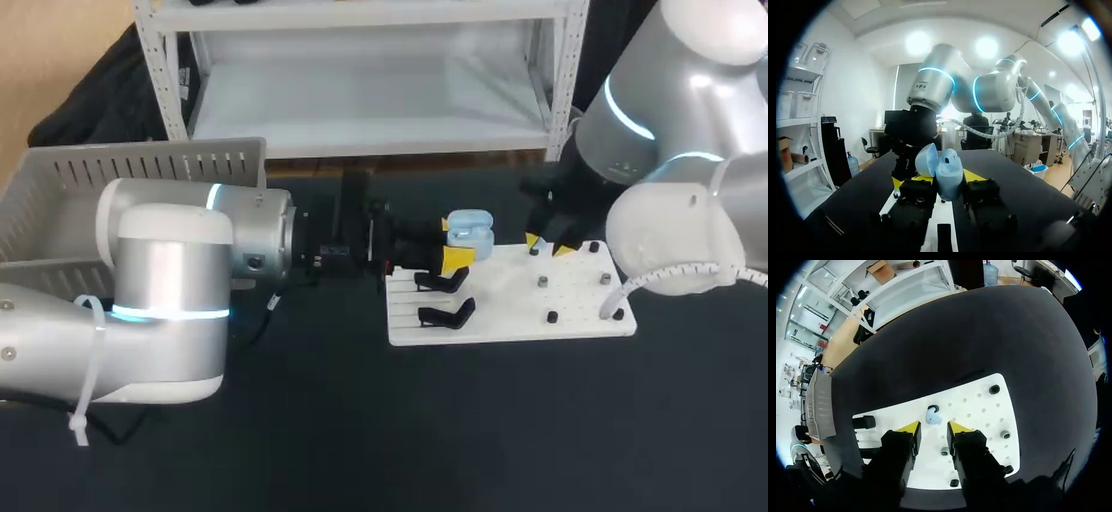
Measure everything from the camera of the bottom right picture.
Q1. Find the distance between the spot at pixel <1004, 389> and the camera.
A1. 0.126 m

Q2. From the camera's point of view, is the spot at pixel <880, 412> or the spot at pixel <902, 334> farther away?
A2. The spot at pixel <902, 334>

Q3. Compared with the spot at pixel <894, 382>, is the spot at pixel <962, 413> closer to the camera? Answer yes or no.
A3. Yes

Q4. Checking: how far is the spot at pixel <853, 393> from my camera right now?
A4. 0.209 m

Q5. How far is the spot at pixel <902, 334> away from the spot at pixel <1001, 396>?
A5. 0.202 m

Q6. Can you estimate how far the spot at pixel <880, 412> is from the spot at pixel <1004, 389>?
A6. 0.194 m

